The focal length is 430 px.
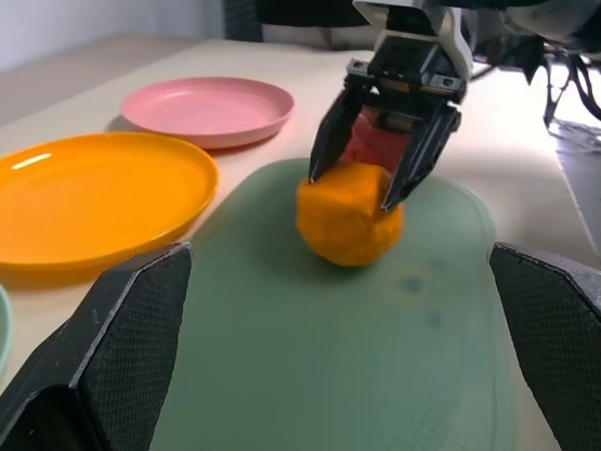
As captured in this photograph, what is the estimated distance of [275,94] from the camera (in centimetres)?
52.5

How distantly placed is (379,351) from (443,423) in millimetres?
46

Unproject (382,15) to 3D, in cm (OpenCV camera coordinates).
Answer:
(4.9, -12.5, 25.0)

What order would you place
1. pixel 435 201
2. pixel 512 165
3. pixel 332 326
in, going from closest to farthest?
1. pixel 332 326
2. pixel 435 201
3. pixel 512 165

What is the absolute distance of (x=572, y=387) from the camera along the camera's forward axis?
0.233 feet

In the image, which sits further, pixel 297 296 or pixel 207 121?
pixel 207 121

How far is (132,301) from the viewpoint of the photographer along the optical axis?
0.232 ft

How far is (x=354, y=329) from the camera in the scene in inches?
9.41

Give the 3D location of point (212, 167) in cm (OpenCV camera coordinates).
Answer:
(-7.3, -4.9, 35.8)

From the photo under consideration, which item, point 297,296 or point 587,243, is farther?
point 587,243

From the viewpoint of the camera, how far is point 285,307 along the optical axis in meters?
0.251

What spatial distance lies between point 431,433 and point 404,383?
1.05 inches

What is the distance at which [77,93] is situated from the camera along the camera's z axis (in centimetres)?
57.1

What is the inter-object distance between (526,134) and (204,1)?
39.31 inches

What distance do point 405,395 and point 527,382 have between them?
130mm

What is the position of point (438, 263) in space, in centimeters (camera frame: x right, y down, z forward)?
(9.2, 2.6, 28.5)

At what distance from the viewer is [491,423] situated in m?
0.194

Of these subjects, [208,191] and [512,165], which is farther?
[512,165]

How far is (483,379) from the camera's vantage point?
21.3cm

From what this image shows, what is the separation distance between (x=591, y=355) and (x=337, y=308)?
188 mm

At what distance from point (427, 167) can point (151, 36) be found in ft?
2.703

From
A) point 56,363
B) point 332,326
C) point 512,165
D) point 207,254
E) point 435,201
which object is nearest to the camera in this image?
point 56,363

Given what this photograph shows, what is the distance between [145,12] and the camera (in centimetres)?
93.9
